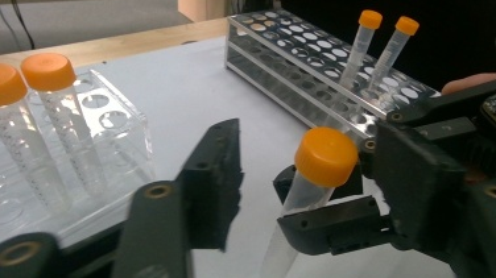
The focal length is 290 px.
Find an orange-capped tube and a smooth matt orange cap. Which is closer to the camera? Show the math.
Orange-capped tube: at (326, 160), depth: about 10.0 cm
Smooth matt orange cap: at (13, 90), depth: about 13.4 cm
Depths: 10.0 < 13.4
Closer: orange-capped tube
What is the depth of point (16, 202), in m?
0.17
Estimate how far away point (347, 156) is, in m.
0.10
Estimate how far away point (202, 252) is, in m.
0.21
